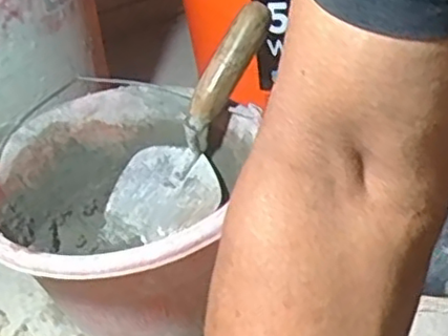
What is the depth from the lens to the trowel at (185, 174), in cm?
61.8
